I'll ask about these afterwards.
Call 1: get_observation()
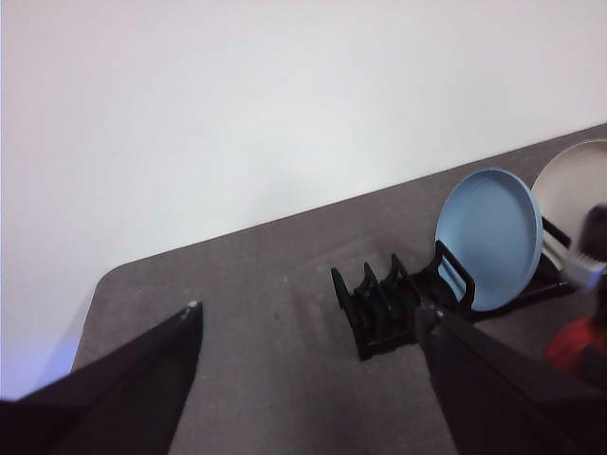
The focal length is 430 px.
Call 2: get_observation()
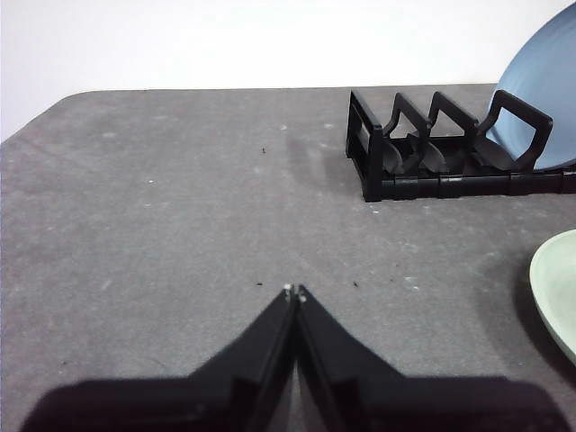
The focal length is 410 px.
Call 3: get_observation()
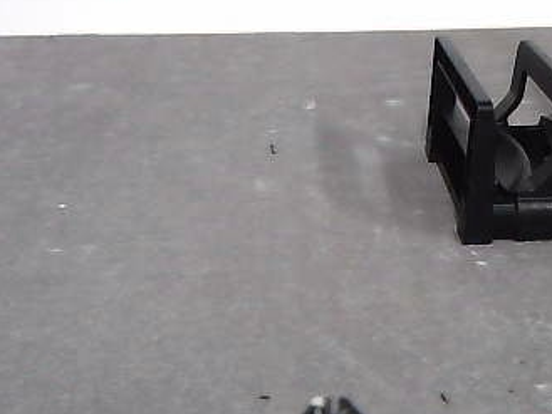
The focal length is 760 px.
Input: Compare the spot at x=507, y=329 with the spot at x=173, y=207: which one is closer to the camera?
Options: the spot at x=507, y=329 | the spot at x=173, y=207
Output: the spot at x=507, y=329
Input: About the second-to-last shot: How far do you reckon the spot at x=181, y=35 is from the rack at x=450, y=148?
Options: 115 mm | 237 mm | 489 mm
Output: 489 mm
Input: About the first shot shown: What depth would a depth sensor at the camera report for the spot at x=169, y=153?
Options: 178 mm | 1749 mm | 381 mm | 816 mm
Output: 816 mm
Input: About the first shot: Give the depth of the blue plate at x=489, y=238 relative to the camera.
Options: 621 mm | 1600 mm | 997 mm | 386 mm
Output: 621 mm
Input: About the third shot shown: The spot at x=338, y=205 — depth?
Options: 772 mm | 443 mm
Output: 443 mm
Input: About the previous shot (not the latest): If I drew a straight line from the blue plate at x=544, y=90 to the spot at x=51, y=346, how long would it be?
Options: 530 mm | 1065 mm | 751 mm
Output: 530 mm
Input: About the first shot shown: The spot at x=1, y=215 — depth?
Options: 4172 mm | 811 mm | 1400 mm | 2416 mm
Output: 811 mm
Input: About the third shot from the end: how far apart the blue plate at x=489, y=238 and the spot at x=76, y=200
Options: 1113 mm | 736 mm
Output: 736 mm
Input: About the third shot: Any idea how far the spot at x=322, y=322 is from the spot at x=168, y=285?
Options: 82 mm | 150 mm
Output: 82 mm
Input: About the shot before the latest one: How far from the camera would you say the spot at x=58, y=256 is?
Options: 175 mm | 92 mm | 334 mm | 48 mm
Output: 334 mm
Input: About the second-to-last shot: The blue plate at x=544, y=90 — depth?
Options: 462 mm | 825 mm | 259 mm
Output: 462 mm
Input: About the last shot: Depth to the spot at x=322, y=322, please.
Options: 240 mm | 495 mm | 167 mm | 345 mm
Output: 345 mm
